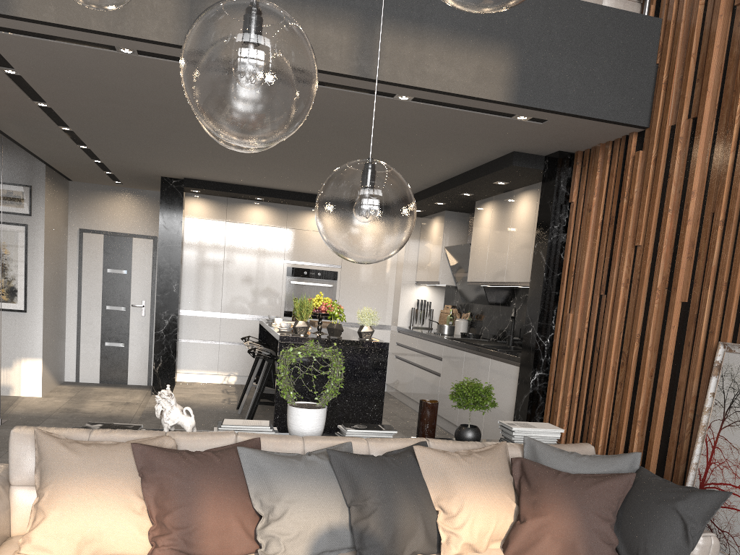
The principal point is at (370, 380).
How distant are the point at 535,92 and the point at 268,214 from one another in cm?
487

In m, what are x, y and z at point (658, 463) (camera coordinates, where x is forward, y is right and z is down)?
(3.52, 1.61, 0.46)

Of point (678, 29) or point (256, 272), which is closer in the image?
point (678, 29)

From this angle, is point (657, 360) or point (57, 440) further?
point (657, 360)

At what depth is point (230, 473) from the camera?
8.99 feet

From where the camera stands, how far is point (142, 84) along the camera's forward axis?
3.77 metres

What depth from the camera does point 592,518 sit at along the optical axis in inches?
113

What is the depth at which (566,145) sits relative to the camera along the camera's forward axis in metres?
4.30

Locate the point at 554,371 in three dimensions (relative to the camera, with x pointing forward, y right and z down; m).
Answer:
(4.62, 1.35, -0.06)

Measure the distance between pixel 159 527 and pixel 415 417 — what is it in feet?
15.0

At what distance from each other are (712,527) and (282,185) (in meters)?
5.63

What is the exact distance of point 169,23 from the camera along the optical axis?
3.04 metres

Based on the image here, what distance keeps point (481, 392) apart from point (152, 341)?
6.32m

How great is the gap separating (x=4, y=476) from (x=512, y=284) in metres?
4.15

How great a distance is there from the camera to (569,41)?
353 centimetres

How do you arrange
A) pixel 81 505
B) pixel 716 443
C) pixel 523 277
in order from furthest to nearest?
pixel 523 277, pixel 716 443, pixel 81 505

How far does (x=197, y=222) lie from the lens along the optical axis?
7.67 m

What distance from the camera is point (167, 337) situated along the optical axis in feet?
24.5

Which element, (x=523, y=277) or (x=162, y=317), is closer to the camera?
(x=523, y=277)

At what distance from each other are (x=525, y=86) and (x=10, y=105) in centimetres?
363

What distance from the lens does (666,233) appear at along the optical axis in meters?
3.52

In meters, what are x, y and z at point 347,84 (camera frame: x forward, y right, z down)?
(3.43, -0.12, -1.61)

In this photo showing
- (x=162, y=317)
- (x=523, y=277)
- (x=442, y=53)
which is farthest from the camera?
(x=162, y=317)
